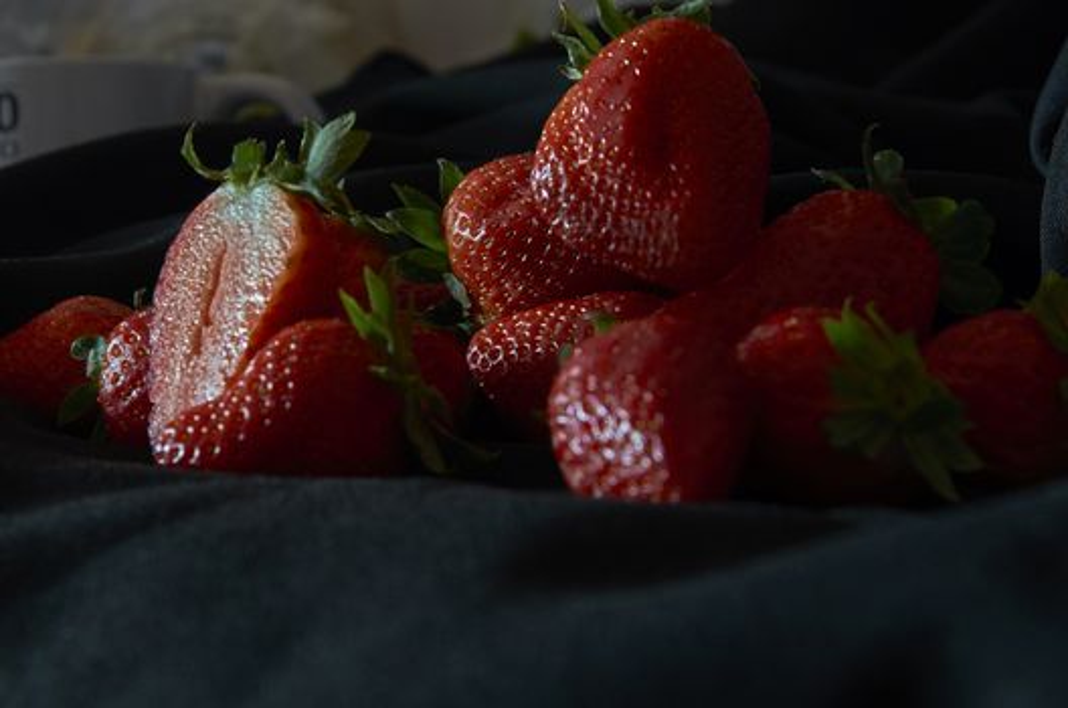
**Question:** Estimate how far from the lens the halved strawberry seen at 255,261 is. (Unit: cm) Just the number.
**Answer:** 34.3

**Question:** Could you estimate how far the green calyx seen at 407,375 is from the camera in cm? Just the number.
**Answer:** 32.0

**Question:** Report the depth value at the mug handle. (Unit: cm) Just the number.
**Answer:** 68.1

